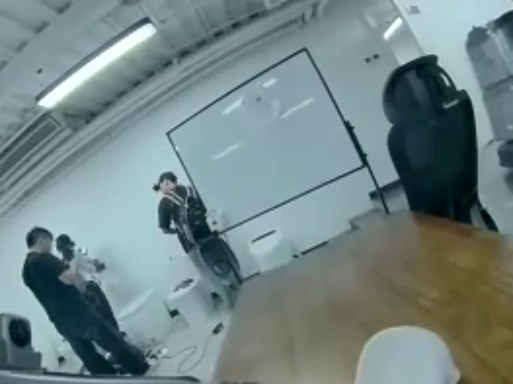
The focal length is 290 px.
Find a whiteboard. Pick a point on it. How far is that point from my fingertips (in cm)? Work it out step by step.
Where the fingertips would meet: pixel (223, 374), depth ≈ 10.7 cm
Whiteboard: pixel (270, 141), depth ≈ 201.6 cm
Ahead = object depth - fingertip depth = 201.6 - 10.7 = 190.9 cm
Right of the fingertips ≈ 21.1 cm
Down from the fingertips ≈ -72.8 cm
Distance = √(ahead² + right² + down²) = √(190.9² + 21.1² + (-72.8)²) = 205.4 cm
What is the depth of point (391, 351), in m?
0.26
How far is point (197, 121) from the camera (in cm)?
209.7
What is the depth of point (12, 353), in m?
0.15
